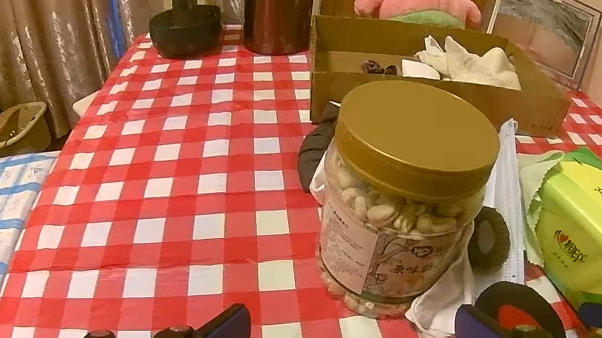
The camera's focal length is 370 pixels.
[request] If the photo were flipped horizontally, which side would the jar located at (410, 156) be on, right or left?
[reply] Left
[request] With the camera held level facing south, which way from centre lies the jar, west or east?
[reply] West
